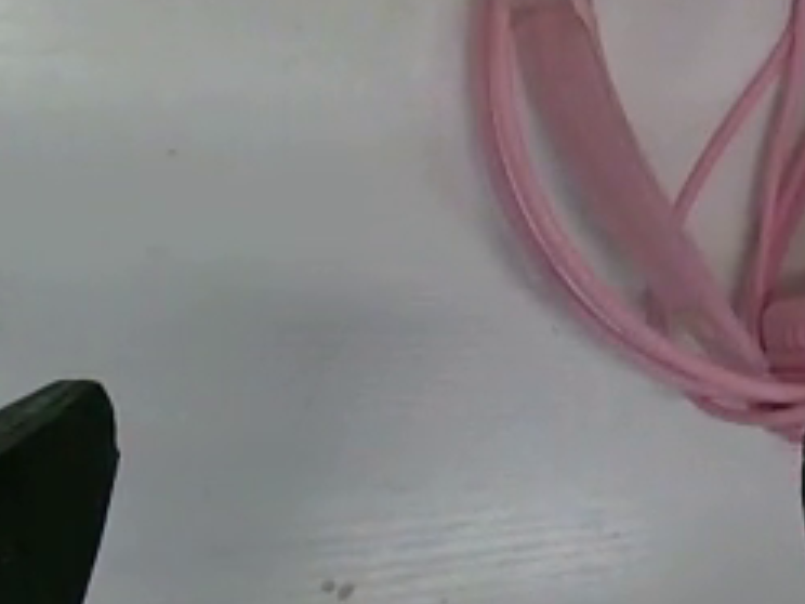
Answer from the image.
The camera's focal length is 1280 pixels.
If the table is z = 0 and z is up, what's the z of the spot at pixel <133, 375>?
0 cm.
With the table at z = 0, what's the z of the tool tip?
19 cm.
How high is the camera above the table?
32 cm.
